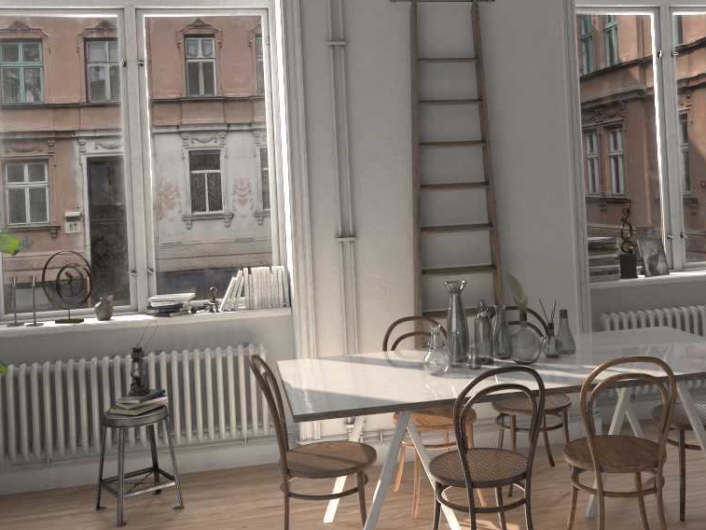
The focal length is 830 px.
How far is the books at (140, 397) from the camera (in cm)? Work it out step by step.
Opposite edges: (116, 403), (165, 391)
Real size: about 27.3 cm
Apparent size = sqrt((165 - 116)^2 + (403 - 391)^2) = 50 px
Depth = focal length * real size / apparent size = 830 * 27.3 / 50 = 453.2 cm
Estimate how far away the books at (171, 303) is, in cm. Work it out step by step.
Opposite edges: (150, 304), (188, 304)
Real size: about 23.0 cm
Apparent size = 188 - 150 = 38 px
Depth = focal length * real size / apparent size = 830 * 23.0 / 38 = 502.4 cm
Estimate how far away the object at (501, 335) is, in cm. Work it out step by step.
Opposite edges: (500, 305), (502, 359)
Real size: about 26.7 cm
Apparent size = sqrt((502 - 500)^2 + (359 - 305)^2) = 54 px
Depth = focal length * real size / apparent size = 830 * 26.7 / 54 = 410.4 cm
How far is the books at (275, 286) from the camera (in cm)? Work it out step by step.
Opposite edges: (273, 265), (276, 307)
Real size: about 26.4 cm
Apparent size = sqrt((276 - 273)^2 + (307 - 265)^2) = 42 px
Depth = focal length * real size / apparent size = 830 * 26.4 / 42 = 521.7 cm
